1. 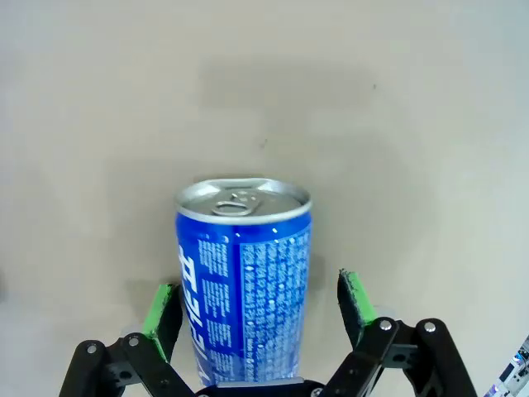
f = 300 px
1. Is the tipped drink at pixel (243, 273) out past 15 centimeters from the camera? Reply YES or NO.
NO
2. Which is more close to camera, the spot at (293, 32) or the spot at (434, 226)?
The spot at (293, 32)
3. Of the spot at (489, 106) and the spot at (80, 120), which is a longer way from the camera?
The spot at (489, 106)
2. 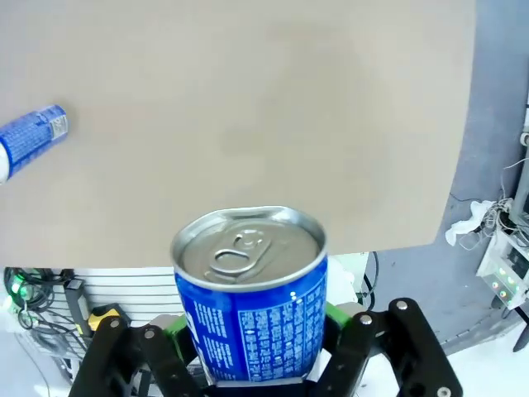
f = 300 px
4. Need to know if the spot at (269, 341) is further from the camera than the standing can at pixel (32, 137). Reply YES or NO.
NO
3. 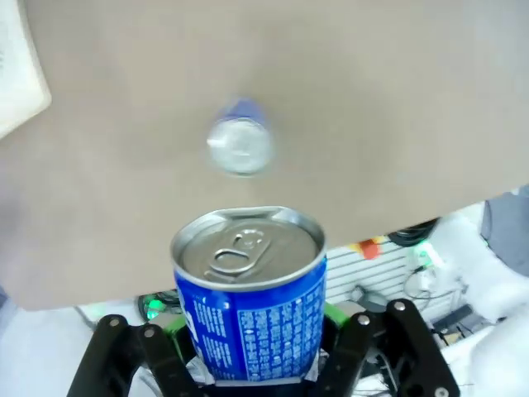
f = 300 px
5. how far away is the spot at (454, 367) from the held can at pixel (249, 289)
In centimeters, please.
106.1 centimeters
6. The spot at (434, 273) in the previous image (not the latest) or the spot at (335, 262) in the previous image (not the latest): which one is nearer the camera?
The spot at (335, 262) in the previous image (not the latest)
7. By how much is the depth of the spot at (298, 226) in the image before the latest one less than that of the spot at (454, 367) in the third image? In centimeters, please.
64.5 centimeters
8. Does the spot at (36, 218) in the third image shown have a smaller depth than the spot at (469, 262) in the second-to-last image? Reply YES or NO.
YES
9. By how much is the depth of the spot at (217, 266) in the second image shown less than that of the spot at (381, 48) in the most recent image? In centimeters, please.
24.0 centimeters
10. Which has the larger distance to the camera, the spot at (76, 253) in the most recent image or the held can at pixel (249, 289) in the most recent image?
The spot at (76, 253) in the most recent image
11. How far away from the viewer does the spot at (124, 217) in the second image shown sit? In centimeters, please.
38.1 centimeters
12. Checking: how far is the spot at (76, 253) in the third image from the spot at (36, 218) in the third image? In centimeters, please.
9.4 centimeters
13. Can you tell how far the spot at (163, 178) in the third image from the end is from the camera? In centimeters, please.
13.4 centimeters
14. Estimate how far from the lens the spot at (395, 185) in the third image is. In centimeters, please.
41.6 centimeters
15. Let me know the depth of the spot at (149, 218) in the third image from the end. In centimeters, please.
13.8 centimeters
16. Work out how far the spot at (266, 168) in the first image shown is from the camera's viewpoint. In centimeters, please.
13.9 centimeters
